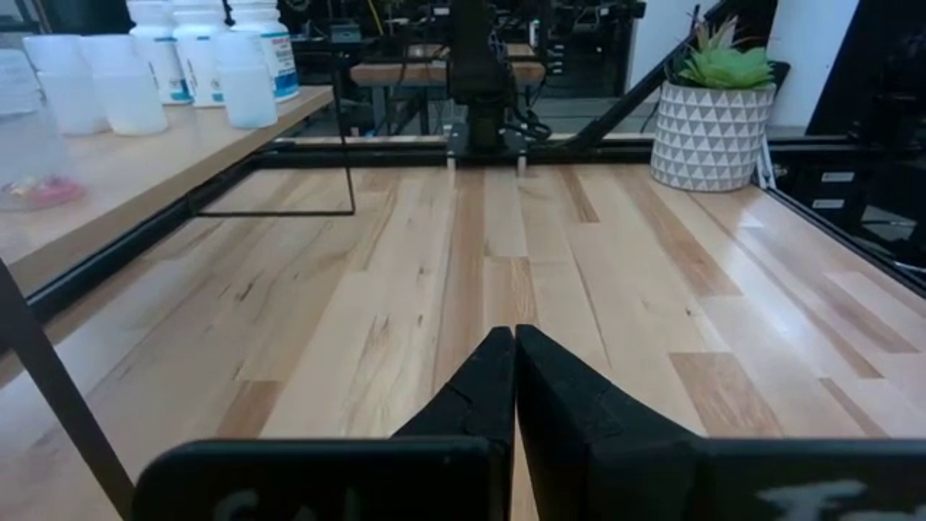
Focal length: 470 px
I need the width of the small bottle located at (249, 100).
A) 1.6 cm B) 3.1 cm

B

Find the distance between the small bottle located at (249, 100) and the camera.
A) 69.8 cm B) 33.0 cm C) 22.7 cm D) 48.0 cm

B

